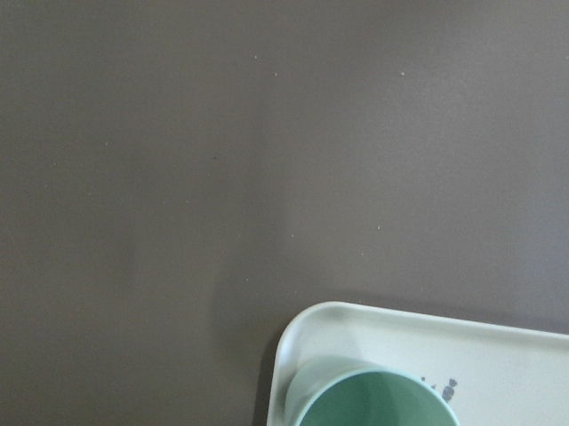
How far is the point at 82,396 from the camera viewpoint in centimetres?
23.3

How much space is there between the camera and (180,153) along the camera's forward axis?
0.258 metres

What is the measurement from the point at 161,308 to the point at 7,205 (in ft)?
0.355

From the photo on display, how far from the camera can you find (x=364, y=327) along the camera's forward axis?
0.256m

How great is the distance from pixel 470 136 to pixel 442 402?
0.599ft

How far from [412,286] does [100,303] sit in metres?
0.190

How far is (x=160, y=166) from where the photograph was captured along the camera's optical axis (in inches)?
10.04

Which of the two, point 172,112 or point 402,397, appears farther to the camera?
point 172,112

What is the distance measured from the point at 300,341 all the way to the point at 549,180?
0.672 ft

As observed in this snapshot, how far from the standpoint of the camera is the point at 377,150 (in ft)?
0.898

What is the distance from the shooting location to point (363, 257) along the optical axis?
0.863 feet

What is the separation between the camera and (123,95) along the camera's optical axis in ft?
0.845

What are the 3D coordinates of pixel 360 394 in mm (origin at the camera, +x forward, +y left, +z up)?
(247, -45, -107)

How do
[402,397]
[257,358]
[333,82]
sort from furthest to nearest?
[333,82], [257,358], [402,397]

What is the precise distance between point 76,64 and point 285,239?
17.0 cm

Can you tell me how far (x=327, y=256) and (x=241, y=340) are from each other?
7.3 centimetres

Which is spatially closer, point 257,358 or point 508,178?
point 257,358

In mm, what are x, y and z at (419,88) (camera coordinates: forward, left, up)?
(283, -92, 87)

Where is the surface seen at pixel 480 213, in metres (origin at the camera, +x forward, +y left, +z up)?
(0.277, -0.131, 0.001)

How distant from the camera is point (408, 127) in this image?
0.279m

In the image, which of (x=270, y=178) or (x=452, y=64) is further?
(x=452, y=64)

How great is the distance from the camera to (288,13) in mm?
279

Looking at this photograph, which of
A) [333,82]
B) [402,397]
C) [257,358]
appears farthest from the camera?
[333,82]
